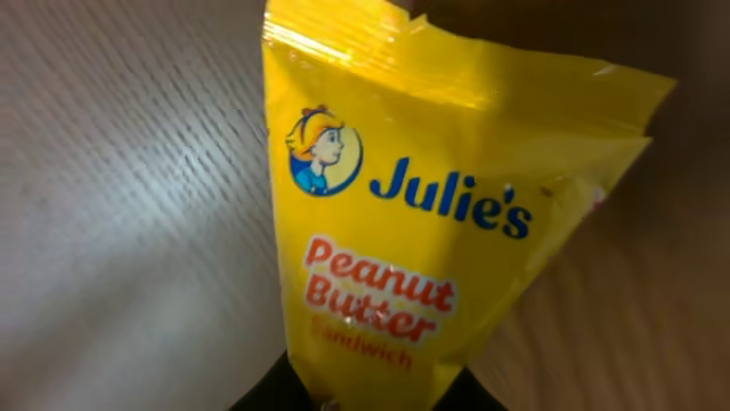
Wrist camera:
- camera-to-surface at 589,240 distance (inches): 5.6
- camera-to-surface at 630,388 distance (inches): 6.4
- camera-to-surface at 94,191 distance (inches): 5.1
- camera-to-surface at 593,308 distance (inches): 6.0
